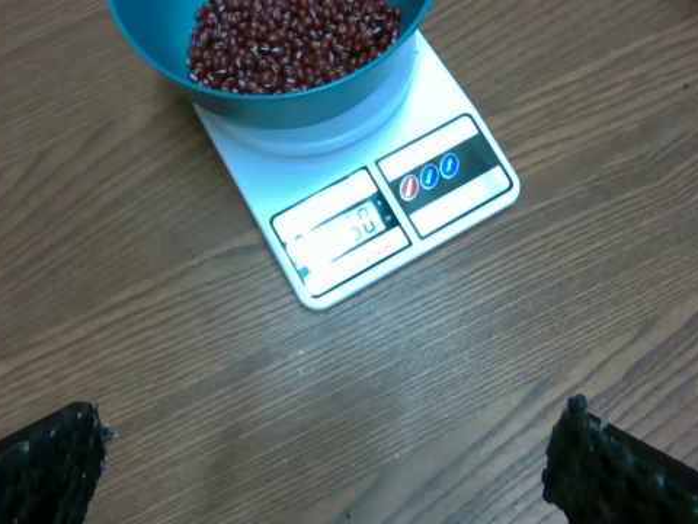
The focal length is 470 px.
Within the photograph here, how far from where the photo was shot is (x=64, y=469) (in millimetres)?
81

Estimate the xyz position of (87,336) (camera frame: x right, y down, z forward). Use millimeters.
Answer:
(-161, 46, 284)

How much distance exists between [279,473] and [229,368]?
66mm

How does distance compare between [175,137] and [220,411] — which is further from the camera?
[175,137]

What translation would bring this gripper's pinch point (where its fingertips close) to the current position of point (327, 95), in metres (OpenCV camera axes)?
(-0.006, -0.111, 0.123)

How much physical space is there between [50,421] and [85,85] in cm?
32.3

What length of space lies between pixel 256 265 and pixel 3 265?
16.5cm

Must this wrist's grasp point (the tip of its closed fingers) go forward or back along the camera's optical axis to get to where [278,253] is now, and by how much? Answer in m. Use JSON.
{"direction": "forward", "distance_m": 0.182}

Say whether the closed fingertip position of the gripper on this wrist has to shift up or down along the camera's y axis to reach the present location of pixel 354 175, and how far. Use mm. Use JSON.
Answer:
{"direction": "up", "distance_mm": 86}

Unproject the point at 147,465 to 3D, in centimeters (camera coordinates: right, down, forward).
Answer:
(-11.6, 11.7, 26.6)

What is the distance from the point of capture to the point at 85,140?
1.040 ft

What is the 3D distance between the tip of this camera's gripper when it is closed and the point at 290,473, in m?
0.19

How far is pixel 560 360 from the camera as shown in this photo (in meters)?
0.28

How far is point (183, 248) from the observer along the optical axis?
29.8 centimetres

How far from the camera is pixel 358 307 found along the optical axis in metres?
0.29

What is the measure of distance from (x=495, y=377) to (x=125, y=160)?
27.4 cm

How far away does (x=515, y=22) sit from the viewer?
1.107 ft

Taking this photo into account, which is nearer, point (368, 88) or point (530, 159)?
point (368, 88)

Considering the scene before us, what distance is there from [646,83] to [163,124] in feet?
1.08

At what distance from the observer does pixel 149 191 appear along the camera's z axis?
0.31 m

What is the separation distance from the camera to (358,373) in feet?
0.91

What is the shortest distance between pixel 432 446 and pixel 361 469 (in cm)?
4.2

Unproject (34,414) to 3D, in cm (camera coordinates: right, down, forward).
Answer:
(-18.8, 9.1, 27.3)

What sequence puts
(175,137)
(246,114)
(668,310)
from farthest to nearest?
1. (175,137)
2. (668,310)
3. (246,114)

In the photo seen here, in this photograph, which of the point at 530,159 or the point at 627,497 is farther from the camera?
the point at 530,159

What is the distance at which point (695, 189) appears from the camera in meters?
0.31

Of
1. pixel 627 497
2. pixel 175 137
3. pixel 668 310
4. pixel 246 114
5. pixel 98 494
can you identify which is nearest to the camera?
pixel 627 497
